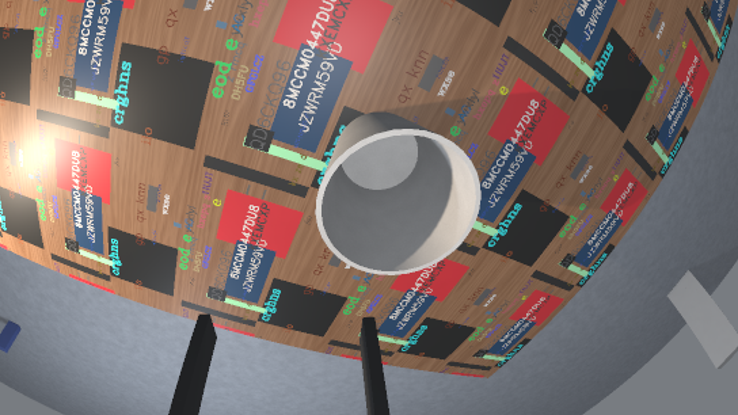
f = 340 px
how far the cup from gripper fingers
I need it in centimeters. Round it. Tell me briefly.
Something like 16 cm.
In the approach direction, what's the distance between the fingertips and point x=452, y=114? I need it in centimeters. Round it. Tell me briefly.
Around 16 cm forward.
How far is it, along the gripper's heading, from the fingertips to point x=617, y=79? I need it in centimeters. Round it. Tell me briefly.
About 16 cm along the axis.
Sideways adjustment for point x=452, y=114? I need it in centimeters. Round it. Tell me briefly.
11 cm right, roughly.
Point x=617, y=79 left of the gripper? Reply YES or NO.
NO.
